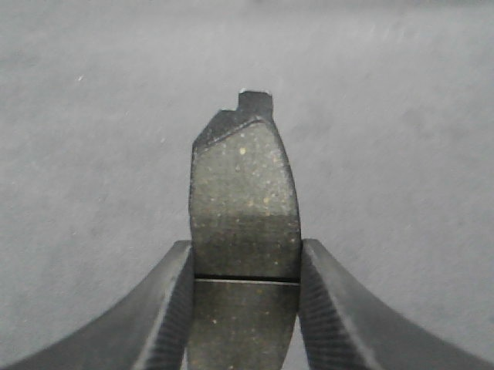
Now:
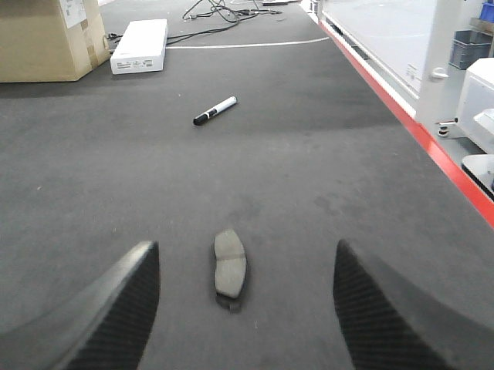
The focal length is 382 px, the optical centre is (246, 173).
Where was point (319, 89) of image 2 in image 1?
out of view
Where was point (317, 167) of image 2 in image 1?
[410, 65]
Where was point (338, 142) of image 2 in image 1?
[442, 27]
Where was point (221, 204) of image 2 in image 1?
[285, 114]
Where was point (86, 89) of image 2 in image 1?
out of view
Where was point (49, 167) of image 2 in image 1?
[90, 51]
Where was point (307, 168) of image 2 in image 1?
[396, 65]
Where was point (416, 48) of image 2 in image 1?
out of view
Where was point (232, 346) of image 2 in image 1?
hidden
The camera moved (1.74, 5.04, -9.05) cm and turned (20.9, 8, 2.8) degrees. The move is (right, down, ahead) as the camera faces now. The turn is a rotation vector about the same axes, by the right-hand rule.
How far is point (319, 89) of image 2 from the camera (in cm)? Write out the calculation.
In image 1: out of view, so can't triangulate
Estimated depth ≈ 92.2 cm
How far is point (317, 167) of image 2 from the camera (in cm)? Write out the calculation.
In image 1: (410, 65)
Lens distortion: small
Corrected for the turn = (410, 65) rotated by (-20.9, -8, -2.8) degrees = (343, 203)
Parallax in y = 203 - 167 = 36 px
Pixels from centre = 203 - 173 = 30 px
Depth = (focal length * move down - pixels from centre * move ahead) / parallax = (382 * 5.04 - 30 * (-9.05)) / 36 = (1925.28 - (-271.5)) / 36 = 2196.78 / 36 = 61.0 cm
